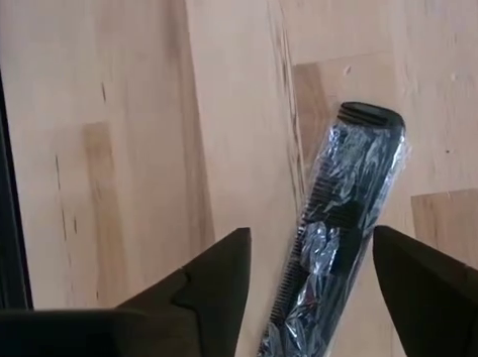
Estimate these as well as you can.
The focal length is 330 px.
Tell me whether the jaws would still fall short of the black comb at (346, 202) once pushed 6 centimeters along their axis. (yes/no) no
left or right for the black comb
Reply in plain English. To center on the black comb, the arm must translate right.
